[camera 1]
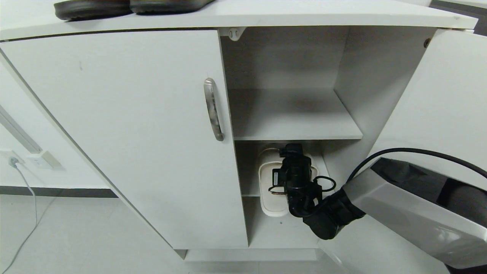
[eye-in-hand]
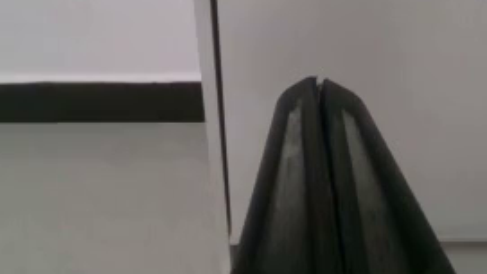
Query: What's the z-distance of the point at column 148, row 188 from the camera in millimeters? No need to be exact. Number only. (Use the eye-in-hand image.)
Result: 619
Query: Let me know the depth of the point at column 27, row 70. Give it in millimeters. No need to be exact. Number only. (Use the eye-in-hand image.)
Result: 614
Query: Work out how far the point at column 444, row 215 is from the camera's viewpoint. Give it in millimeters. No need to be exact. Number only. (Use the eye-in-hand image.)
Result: 426
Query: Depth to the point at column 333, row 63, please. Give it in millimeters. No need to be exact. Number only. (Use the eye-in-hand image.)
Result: 308
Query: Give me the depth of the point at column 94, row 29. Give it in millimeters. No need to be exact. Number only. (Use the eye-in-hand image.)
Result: 576
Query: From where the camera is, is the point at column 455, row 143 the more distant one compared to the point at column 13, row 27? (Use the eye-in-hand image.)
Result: No.
